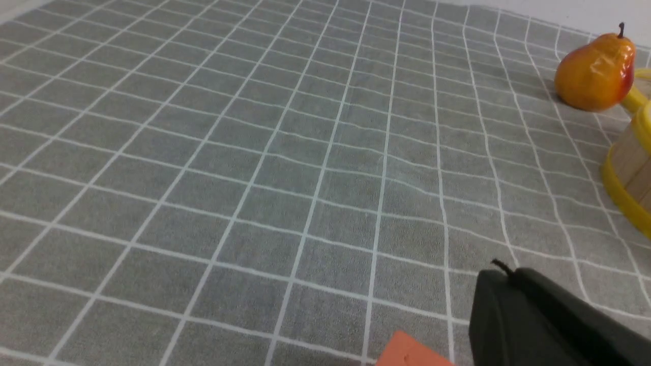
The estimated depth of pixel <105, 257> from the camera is 0.265m.
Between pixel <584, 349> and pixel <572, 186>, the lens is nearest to pixel <584, 349>.
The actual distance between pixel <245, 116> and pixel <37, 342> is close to 0.248m.
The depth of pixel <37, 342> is 0.219m.
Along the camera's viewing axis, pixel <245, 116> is 0.415m out.
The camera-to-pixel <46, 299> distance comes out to 0.238m.
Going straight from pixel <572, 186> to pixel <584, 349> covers 0.384m.
